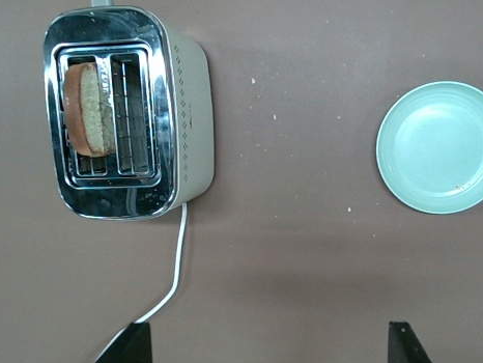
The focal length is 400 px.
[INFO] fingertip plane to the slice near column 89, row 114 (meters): 0.28
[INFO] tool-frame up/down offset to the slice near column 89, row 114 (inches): up: 4
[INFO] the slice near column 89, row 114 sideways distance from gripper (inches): left: 8
